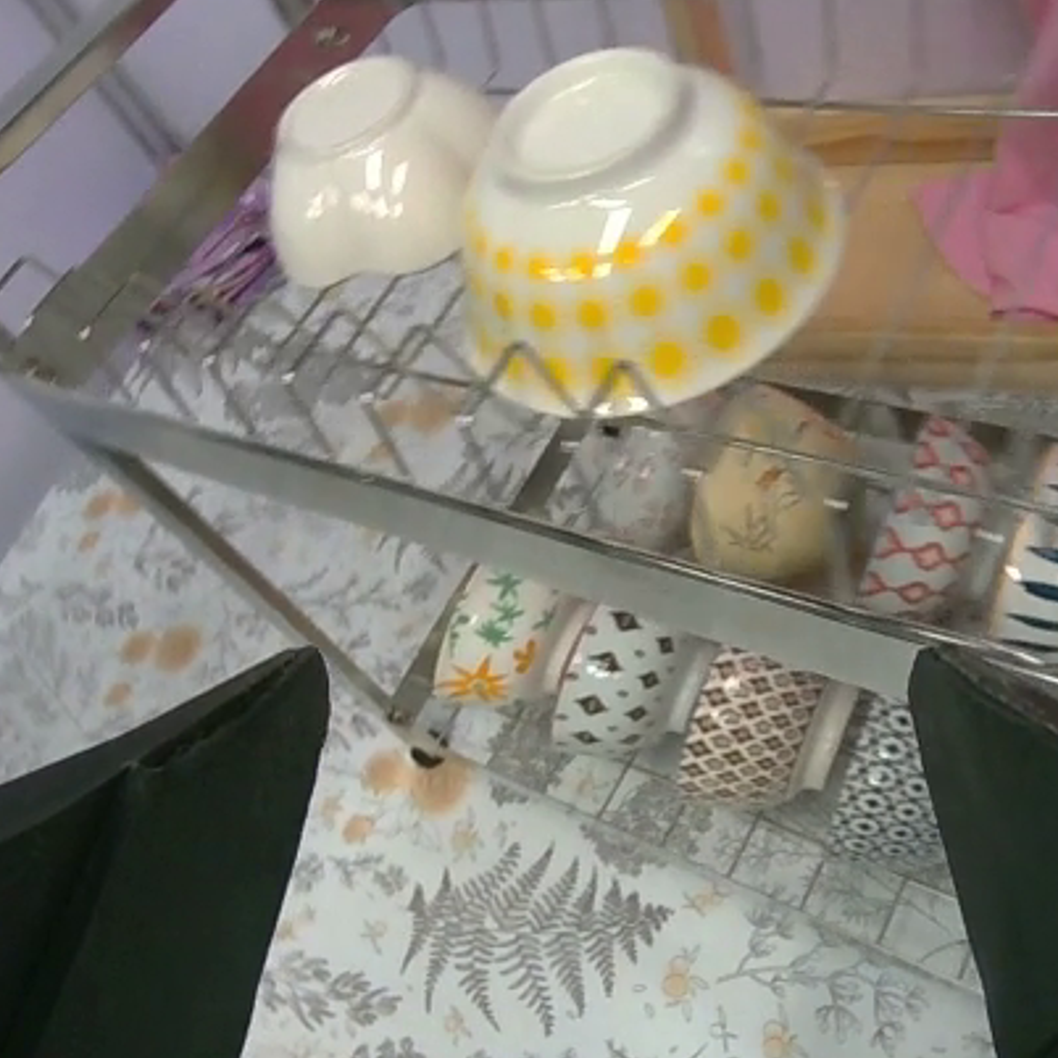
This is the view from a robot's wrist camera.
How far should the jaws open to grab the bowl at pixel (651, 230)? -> About 10.6cm, judging by the image.
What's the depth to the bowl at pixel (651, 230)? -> Approximately 26.0cm.
